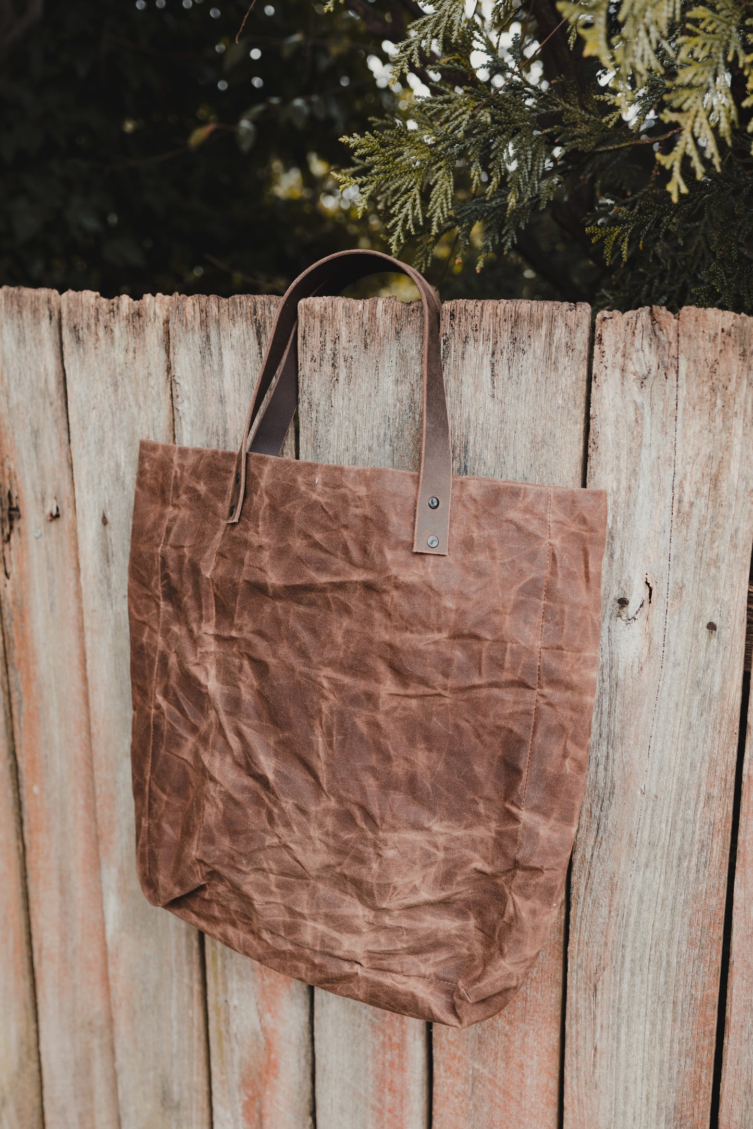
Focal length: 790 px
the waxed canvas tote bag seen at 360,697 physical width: 361 mm
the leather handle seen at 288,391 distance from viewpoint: 684 mm
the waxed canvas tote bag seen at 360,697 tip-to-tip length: 584 mm
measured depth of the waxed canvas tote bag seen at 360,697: 609 mm
